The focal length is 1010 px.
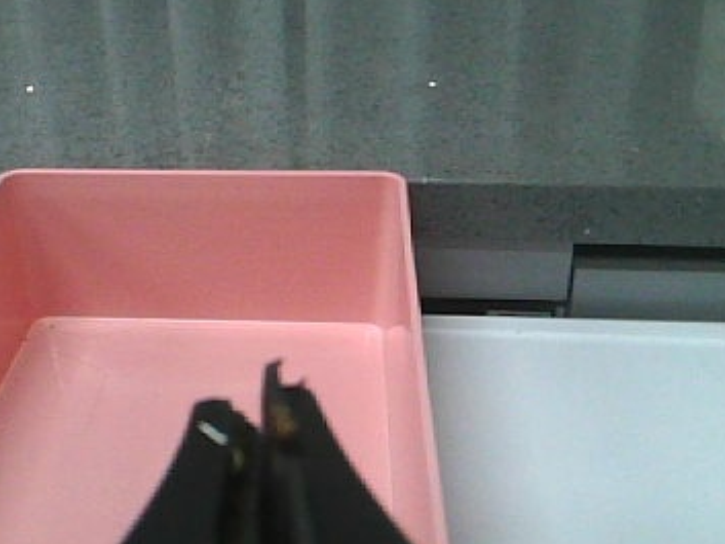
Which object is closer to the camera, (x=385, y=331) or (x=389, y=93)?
(x=385, y=331)

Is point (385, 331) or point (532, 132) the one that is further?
point (532, 132)

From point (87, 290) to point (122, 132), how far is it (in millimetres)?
116

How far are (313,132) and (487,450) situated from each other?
0.795 ft

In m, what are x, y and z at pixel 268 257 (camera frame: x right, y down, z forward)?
(-0.056, -0.008, 0.605)

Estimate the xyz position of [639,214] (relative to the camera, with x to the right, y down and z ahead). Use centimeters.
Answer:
(15.9, -3.4, 61.2)

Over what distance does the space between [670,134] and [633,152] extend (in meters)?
0.04

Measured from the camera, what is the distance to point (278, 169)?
0.62m

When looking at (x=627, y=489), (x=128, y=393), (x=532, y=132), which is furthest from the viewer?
(x=532, y=132)

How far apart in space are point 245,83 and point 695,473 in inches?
16.04

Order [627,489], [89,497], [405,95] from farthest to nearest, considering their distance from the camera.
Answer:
[405,95]
[627,489]
[89,497]

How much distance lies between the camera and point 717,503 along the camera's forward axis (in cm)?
51.8

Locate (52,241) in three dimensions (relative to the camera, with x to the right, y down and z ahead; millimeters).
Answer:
(-187, -18, 596)

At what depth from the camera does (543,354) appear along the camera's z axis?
0.62 m

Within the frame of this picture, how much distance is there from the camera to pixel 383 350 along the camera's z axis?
608 millimetres

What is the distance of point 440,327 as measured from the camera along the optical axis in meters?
0.64

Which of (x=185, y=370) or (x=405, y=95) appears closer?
(x=185, y=370)

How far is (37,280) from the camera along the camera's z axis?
606 millimetres

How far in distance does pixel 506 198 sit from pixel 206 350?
0.652 feet

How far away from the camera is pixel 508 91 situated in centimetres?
73.9

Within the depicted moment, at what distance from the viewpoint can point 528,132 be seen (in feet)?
2.21

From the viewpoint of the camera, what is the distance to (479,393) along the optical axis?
58.4 centimetres

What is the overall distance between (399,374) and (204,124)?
0.840 ft
